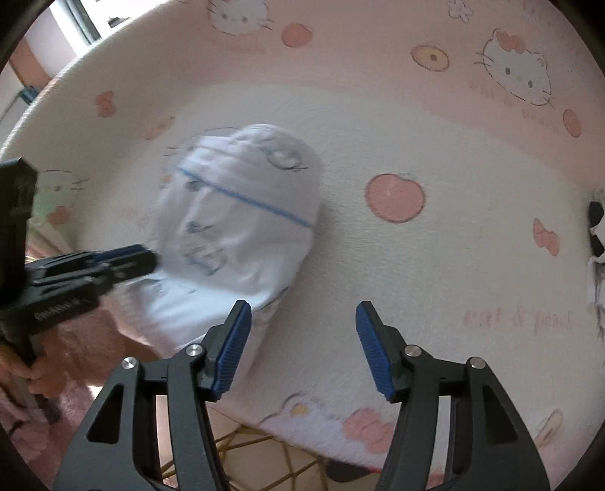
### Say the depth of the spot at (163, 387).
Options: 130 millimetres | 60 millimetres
60 millimetres

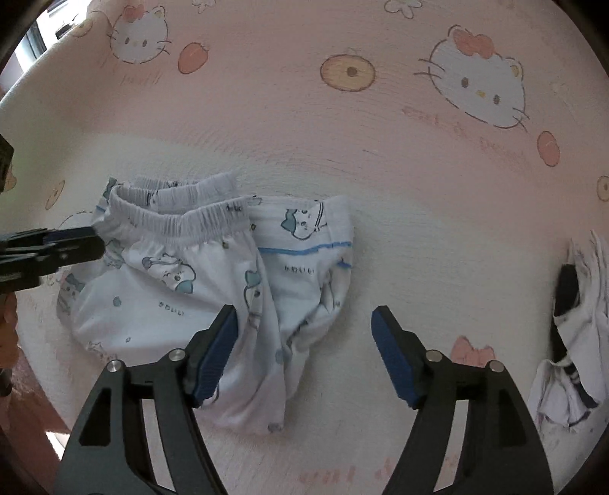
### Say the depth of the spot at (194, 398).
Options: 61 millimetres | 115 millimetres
61 millimetres

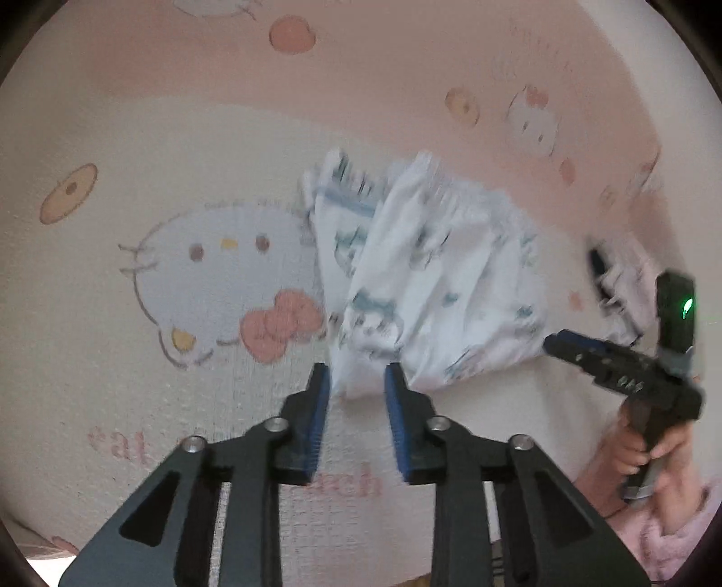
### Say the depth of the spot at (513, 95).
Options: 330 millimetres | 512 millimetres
330 millimetres

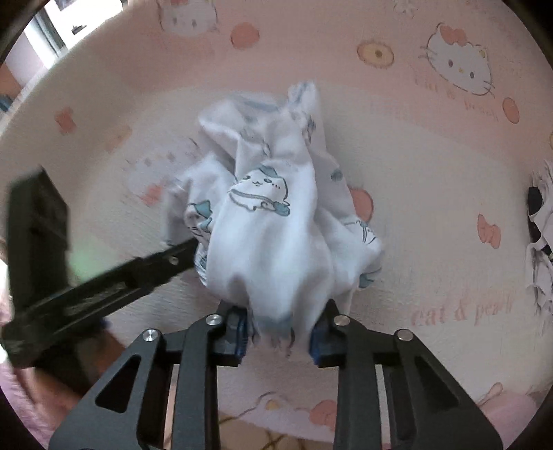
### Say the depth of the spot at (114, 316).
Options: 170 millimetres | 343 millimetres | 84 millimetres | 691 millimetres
170 millimetres

